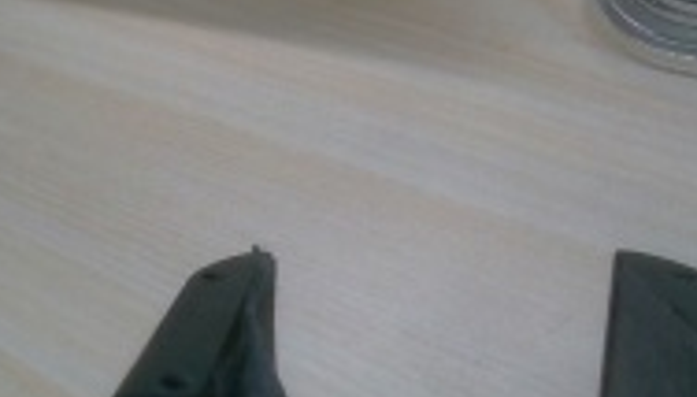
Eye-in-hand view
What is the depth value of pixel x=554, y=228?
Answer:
Roughly 0.176 m
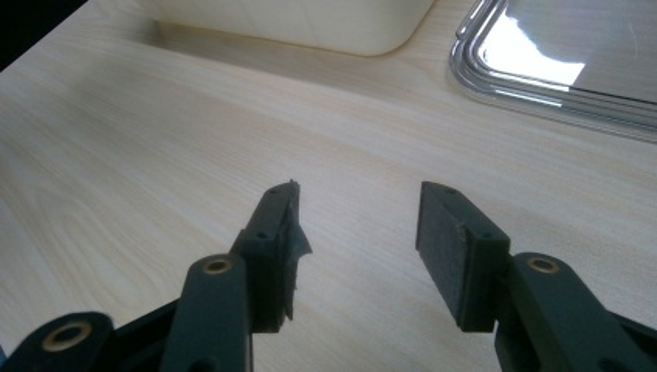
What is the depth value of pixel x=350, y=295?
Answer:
Roughly 0.146 m
